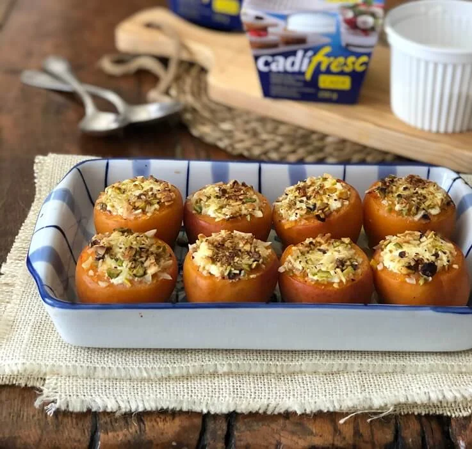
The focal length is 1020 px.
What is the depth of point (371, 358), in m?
0.625
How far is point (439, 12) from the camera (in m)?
0.801
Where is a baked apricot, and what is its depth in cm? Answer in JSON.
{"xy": [125, 268], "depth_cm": 62.6}
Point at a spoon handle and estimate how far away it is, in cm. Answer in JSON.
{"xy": [66, 87], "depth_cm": 89.7}
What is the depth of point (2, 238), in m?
0.718
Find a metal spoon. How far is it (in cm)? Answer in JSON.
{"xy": [107, 94], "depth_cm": 88.1}
